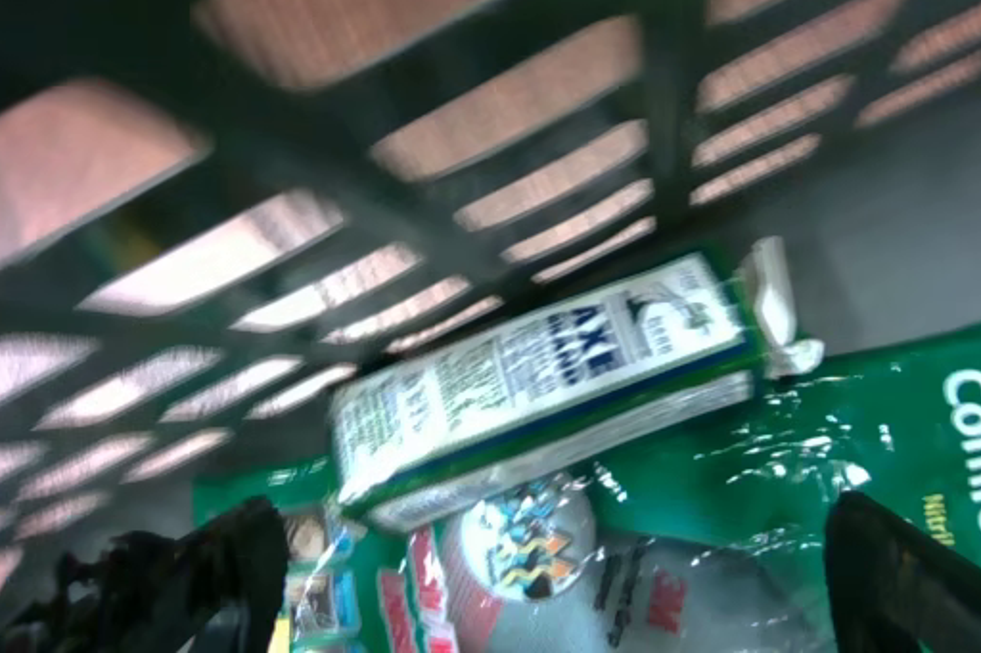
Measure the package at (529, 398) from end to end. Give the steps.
Real size ~ 8.6 cm
Edge pixels: (341, 471), (751, 313)
Size in pixels = sqrt((751 - 341)**2 + (471 - 313)**2) = 439 px
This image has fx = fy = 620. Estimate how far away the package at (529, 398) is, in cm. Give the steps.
Distance from the camera = focal length * real size / size in pixels = 620 * 8.6 / 439 = 12.1 cm
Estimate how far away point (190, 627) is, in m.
0.070
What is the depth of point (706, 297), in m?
0.119
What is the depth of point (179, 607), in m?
0.067
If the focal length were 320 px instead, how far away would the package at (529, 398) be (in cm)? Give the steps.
Distance from the camera = focal length * real size / size in pixels = 320 * 8.6 / 439 = 6.3 cm
